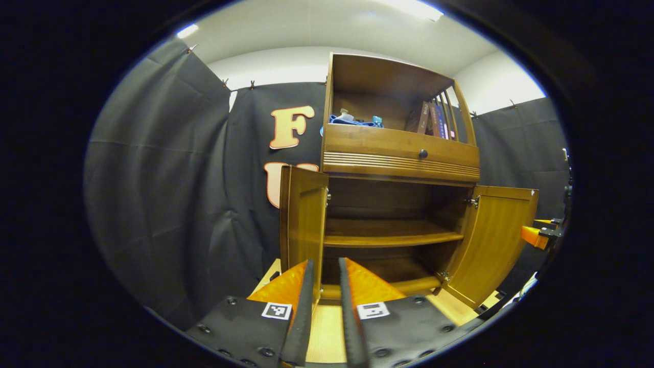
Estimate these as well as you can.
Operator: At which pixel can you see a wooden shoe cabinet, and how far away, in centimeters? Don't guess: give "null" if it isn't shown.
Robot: x=401, y=158, 40.7 cm
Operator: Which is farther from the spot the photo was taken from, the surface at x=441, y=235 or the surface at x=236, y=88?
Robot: the surface at x=236, y=88
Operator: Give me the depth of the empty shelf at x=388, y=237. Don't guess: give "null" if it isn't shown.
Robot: about 48.2 cm
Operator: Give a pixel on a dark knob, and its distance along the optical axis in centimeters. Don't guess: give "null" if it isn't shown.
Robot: x=423, y=153, 38.5 cm
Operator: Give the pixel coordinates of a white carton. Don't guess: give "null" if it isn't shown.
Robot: null
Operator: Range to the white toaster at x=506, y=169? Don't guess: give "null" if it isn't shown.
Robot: null
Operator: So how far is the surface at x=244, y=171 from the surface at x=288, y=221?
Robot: about 93.1 cm
